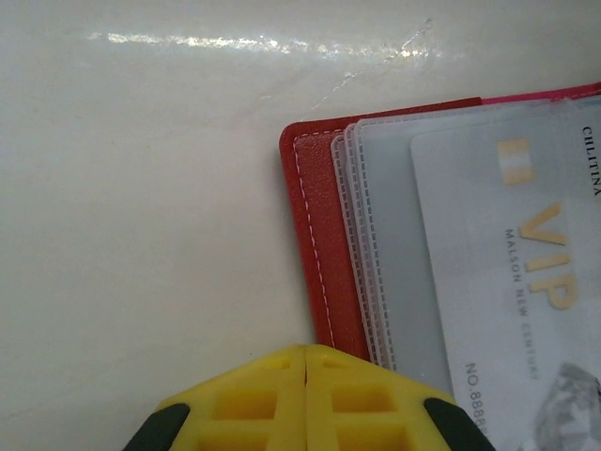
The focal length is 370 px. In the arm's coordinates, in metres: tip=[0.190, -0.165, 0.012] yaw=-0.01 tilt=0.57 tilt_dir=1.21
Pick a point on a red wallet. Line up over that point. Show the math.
Red wallet: at (305, 141)
Spot straight below the gripper: (307, 362)
Gap right in the image ~ -0.001 m
Gap up in the image ~ 0.056 m
Image right, in the arm's axes = (cos(yaw), sin(yaw)) = (cos(-0.01), sin(-0.01)) = (1.000, -0.010)
Image up, in the arm's axes = (-sin(yaw), cos(yaw)) = (0.010, 1.000)
Move = gap right * image right + gap up * image up = -0.001 * (1.000, -0.010) + 0.056 * (0.010, 1.000) = (0.000, 0.056) m
Target = tip + move = (0.190, -0.165) + (0.000, 0.056) = (0.190, -0.109) m
Length of the move = sqrt(0.000**2 + 0.056**2) = 0.056 m
Lined up before moving (within 0.02 m)? 0.056 >= 0.02, so no
